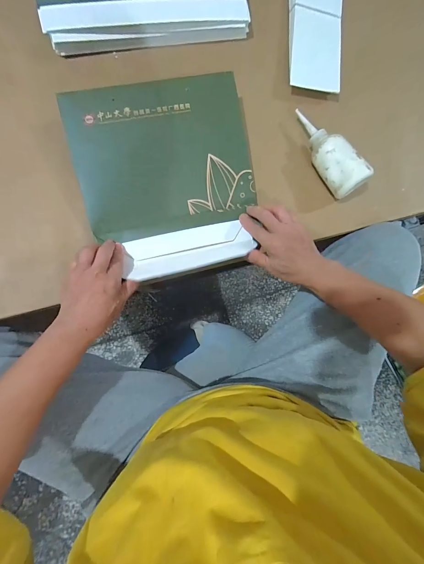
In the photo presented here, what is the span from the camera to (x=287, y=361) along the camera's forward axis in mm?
431

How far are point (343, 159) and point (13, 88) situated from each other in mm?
539

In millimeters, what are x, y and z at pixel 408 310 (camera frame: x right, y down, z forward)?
(234, 34, 312)

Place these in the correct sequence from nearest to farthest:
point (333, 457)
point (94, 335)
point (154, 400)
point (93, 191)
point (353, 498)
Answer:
point (353, 498)
point (333, 457)
point (94, 335)
point (93, 191)
point (154, 400)

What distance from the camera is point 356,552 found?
0.15 metres

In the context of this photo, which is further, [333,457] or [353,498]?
[333,457]

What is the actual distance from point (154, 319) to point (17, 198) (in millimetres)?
712

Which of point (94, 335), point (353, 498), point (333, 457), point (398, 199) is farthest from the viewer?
point (398, 199)

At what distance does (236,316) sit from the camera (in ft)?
3.64

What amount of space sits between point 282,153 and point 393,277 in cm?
27.3

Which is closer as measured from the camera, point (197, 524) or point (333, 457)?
point (197, 524)

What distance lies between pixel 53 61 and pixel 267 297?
958 mm

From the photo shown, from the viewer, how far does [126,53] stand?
447 millimetres

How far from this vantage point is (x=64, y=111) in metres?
0.37

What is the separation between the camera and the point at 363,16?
1.749 feet

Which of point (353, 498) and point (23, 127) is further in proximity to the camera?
point (23, 127)

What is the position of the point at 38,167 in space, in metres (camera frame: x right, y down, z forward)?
(-0.285, -0.188, 0.432)

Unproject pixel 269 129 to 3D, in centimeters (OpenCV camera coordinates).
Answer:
(9.8, -25.9, 44.4)

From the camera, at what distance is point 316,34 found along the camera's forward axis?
1.523ft

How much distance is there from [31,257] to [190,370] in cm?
35.3

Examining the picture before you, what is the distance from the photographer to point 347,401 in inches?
15.71

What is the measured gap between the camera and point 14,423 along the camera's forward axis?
27.8 cm

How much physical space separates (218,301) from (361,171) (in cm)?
77.5
